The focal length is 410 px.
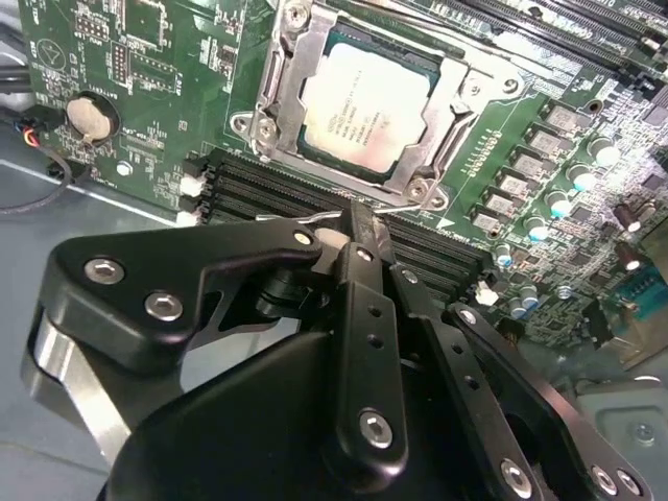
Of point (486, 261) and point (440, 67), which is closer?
point (440, 67)

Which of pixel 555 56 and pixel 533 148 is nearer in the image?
pixel 555 56

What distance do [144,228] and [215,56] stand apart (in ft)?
0.311

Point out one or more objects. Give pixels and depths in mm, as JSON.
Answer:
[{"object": "motherboard", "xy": [126, 94], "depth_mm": 183}, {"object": "cpu", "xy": [364, 105], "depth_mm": 161}]

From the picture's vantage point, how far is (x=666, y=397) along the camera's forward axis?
0.568 feet

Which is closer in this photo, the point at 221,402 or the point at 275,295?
the point at 221,402

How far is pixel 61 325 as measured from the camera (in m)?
0.068

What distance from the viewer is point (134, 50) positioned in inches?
6.69

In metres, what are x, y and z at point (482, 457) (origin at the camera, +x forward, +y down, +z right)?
(0.067, 0.034, 0.025)

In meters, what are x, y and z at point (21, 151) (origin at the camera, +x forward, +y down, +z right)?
(0.216, -0.051, -0.165)

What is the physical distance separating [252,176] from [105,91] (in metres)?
0.075

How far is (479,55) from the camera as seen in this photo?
14.8 centimetres

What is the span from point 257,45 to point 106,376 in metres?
0.138

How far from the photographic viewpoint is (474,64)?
150 millimetres

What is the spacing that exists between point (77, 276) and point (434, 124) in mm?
137

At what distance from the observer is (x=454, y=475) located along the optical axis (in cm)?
7.0

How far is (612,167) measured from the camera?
0.552 feet

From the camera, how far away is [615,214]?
0.588 ft
